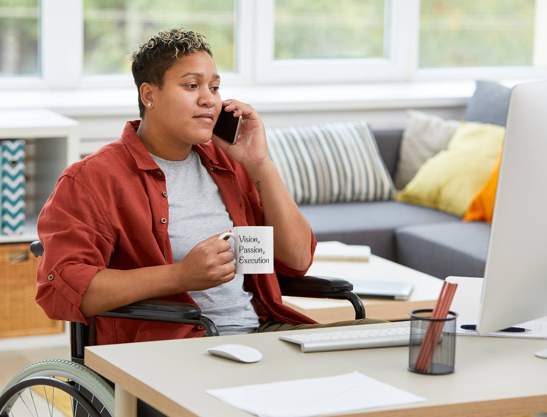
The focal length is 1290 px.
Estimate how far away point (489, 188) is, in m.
5.962
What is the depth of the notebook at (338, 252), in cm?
466.6
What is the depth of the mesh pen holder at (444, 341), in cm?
189.7
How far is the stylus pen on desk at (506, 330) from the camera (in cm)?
232.9
